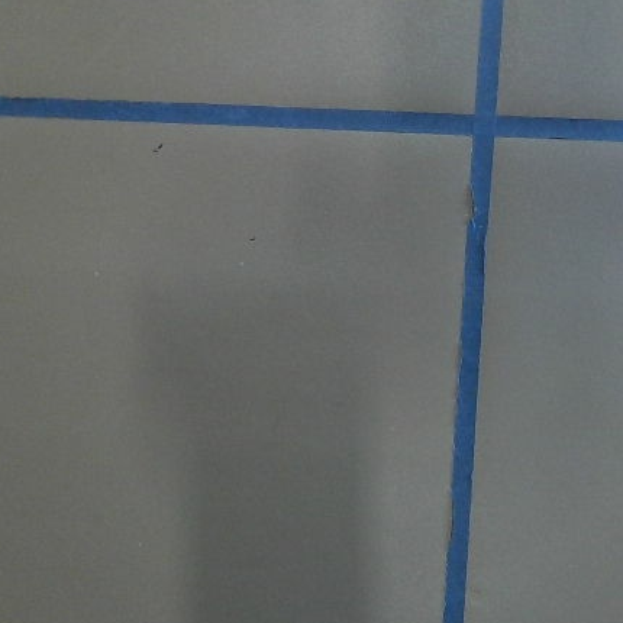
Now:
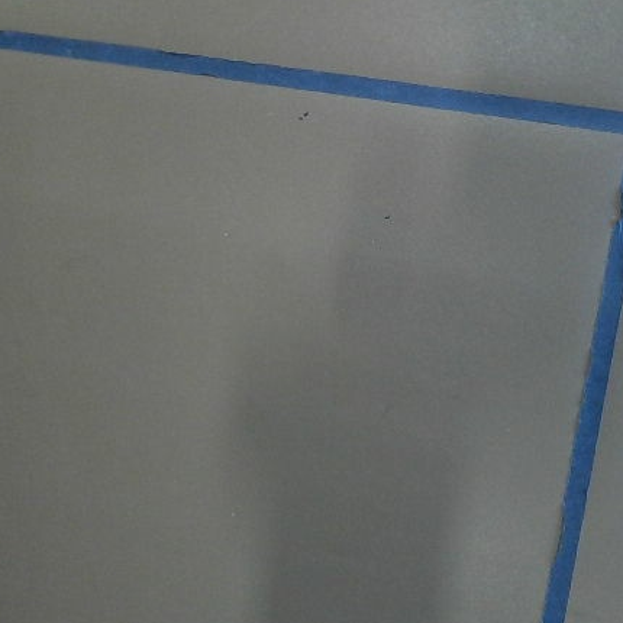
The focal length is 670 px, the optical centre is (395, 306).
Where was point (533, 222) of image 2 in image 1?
[392, 228]
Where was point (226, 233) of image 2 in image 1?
[96, 272]
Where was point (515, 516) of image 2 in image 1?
[408, 509]
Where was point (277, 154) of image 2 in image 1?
[136, 188]
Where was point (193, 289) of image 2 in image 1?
[71, 330]
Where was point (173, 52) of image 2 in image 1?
[19, 98]
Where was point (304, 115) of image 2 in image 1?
[159, 147]
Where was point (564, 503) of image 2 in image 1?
[452, 490]
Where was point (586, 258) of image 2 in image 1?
[445, 257]
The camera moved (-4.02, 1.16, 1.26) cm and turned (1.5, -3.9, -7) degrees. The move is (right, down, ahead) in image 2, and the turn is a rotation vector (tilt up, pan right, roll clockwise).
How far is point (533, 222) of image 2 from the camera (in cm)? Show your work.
Match in image 1: (392, 228)
Lens distortion: small
With the camera's turn undone = (392, 228) rotated by (-1.5, 3.9, 7) degrees = (446, 249)
Shift in x = 446 - 533 = -87 px
Pixels from centre = 446 - 395 = 51 px
Depth = (focal length * move right - pixels from centre * move ahead) / shift = (670 * (-4.02) - 51 * 1.26) / (-87) = (-2693.4 - 64.26) / (-87) = -2757.66 / (-87) = 31.7 cm
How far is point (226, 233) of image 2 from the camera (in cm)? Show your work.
Match in image 1: (96, 272)
Lens distortion: small
With the camera's turn undone = (96, 272) rotated by (-1.5, 3.9, 7) degrees = (155, 258)
Shift in x = 155 - 226 = -71 px
Pixels from centre = 155 - 395 = -240 px
Depth = (focal length * move right - pixels from centre * move ahead) / shift = (670 * (-4.02) - (-240) * 1.26) / (-71) = (-2693.4 - (-302.4)) / (-71) = -2391 / (-71) = 33.7 cm
